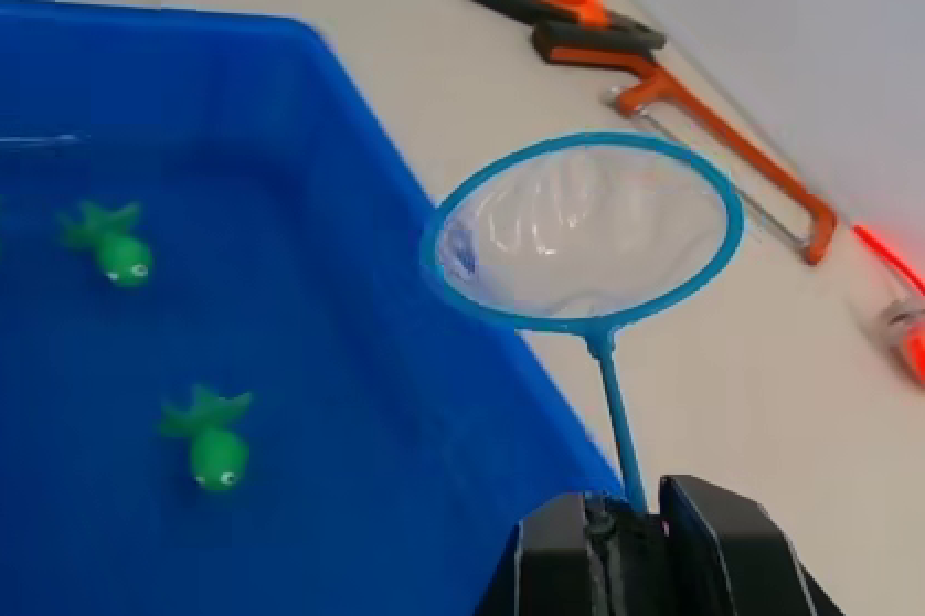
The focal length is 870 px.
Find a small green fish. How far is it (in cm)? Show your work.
Position in the image: (102, 230)
Endpoints: (65, 243), (144, 243)
Size in the image = 144 − 65 = 79 px
True size ≈ 2.8 cm
Distance = focal length × true size / size in the image = 870 × 2.8 / 79 = 30.8 cm
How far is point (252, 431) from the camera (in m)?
0.303
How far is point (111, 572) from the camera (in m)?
0.256
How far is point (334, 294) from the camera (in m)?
0.354
